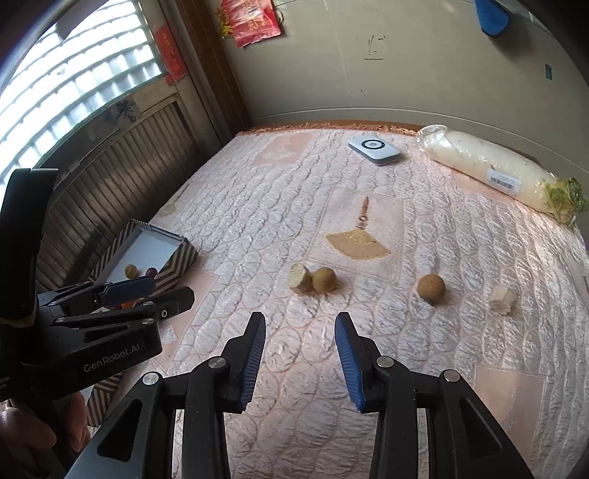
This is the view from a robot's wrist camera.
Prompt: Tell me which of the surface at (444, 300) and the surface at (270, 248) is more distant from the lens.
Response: The surface at (270, 248).

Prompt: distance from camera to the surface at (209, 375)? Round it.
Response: 7 cm.

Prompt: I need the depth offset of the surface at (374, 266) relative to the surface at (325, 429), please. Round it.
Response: 8 cm.

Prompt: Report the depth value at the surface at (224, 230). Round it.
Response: 32 cm.

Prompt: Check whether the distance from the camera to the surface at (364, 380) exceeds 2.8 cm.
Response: Yes.

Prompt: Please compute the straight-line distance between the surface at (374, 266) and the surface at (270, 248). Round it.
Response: 12 cm.

